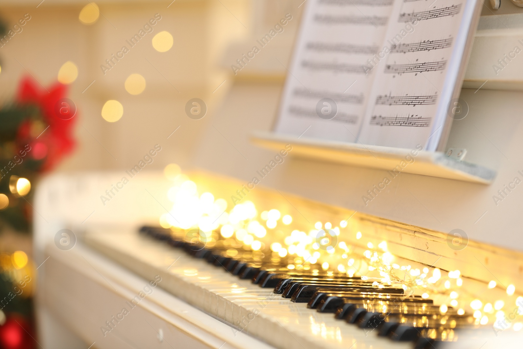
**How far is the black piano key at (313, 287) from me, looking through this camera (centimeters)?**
62.7 cm.

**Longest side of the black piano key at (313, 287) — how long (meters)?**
0.085 m.

